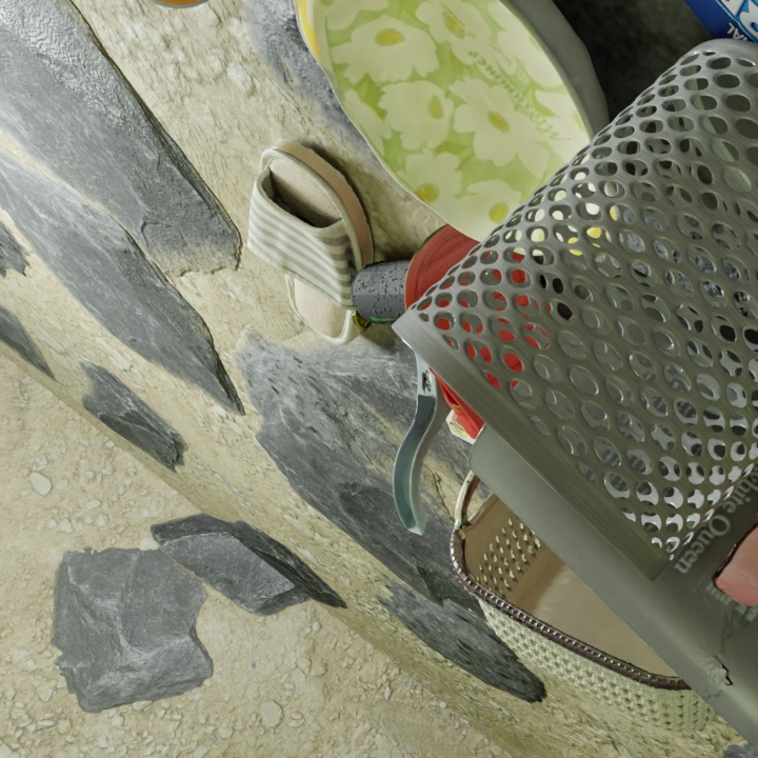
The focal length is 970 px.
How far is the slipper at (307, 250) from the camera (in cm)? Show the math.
Edge pixels: (254, 183), (363, 329)
Real size across the view ≈ 16.2 cm
Apparent size = sqrt((363 - 254)^2 + (329 - 183)^2) = 182 px
Distance = focal length * real size / apparent size = 970 * 16.2 / 182 = 86.3 cm
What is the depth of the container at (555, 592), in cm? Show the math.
Edge pixels: (458, 492), (699, 730)
Real size across the view ≈ 26.0 cm
Apparent size = sqrt((699 - 458)^2 + (730 - 492)^2) = 339 px
Distance = focal length * real size / apparent size = 970 * 26.0 / 339 = 74.4 cm
